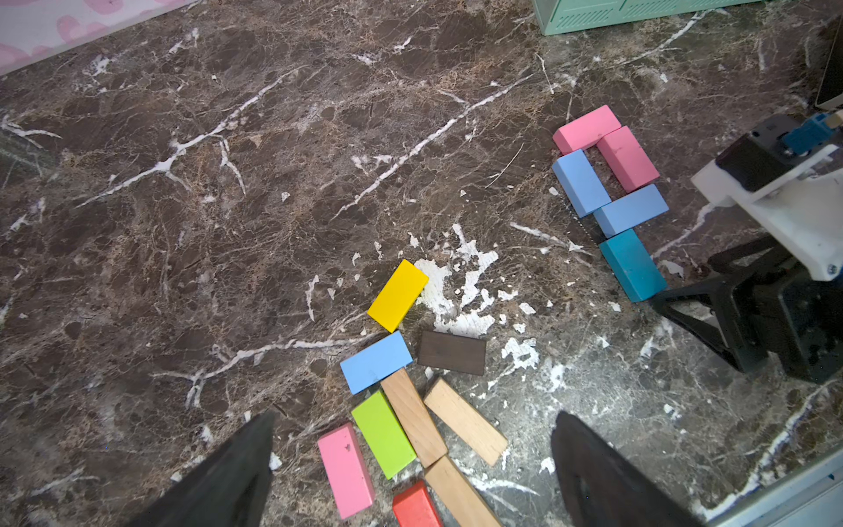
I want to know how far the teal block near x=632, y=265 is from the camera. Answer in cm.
About 28.0 cm
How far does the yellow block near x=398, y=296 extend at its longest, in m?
About 0.060 m
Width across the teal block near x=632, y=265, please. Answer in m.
About 0.036 m
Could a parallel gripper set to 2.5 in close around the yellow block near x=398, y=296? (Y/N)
Y
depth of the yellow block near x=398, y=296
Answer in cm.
About 27.7 cm
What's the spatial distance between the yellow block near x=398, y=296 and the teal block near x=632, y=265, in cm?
About 22.4 cm
